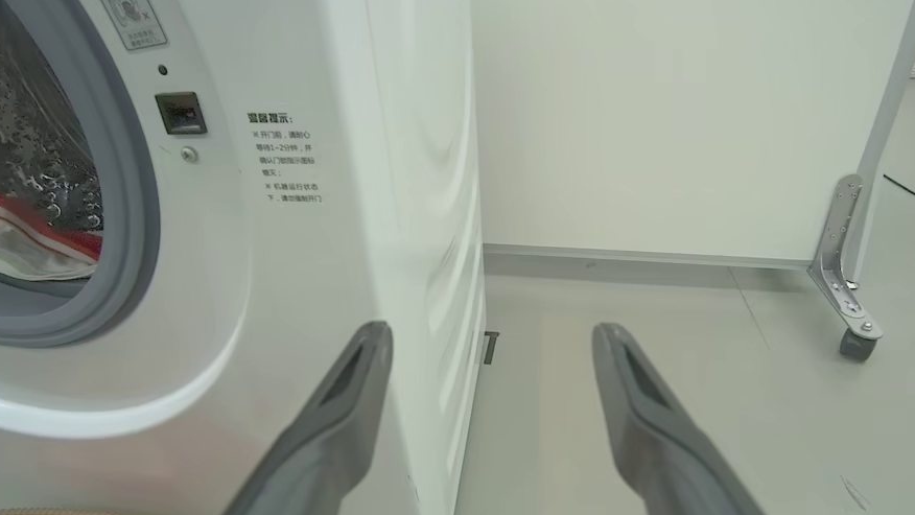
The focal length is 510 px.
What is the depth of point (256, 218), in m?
0.27
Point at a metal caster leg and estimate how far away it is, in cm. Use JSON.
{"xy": [827, 266], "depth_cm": 85.1}
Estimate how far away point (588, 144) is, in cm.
79.0
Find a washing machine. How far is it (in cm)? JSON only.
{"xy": [186, 75], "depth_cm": 24.9}
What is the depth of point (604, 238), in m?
0.88
